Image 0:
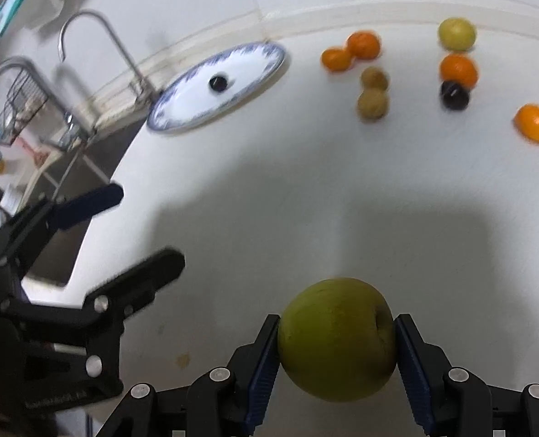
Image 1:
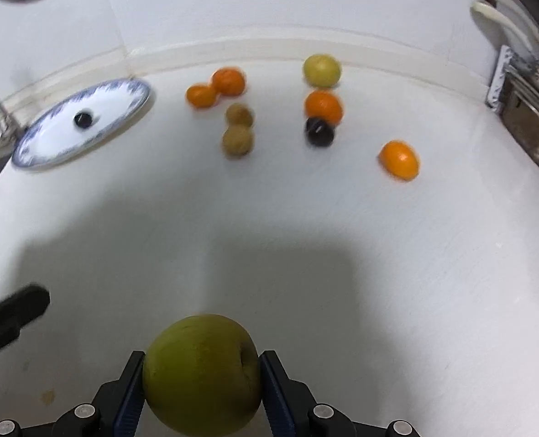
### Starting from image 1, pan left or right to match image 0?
left

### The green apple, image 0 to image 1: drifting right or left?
left

